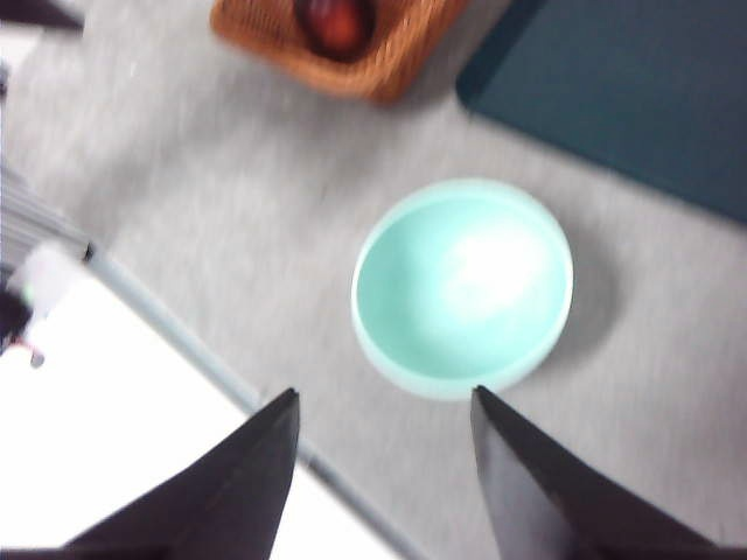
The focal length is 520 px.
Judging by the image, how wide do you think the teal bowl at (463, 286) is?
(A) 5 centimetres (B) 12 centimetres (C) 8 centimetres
B
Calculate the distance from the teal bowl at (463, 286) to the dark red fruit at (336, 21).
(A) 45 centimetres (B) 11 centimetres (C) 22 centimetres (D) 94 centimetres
C
